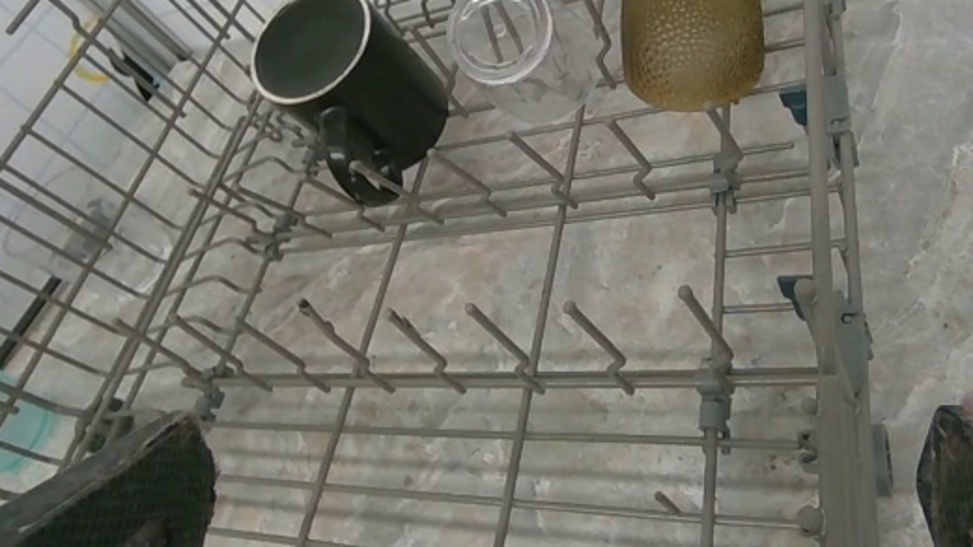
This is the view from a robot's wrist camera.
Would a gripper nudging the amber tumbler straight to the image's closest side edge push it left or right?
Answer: Right
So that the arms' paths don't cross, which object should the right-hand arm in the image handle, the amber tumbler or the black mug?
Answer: The amber tumbler
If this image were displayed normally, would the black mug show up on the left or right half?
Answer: Left
